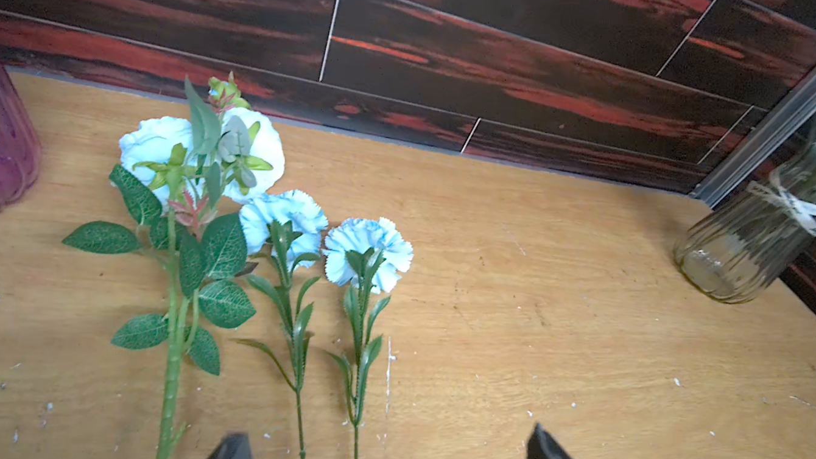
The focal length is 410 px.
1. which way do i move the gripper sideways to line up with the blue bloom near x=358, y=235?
left
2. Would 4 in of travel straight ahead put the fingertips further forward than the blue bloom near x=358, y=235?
no
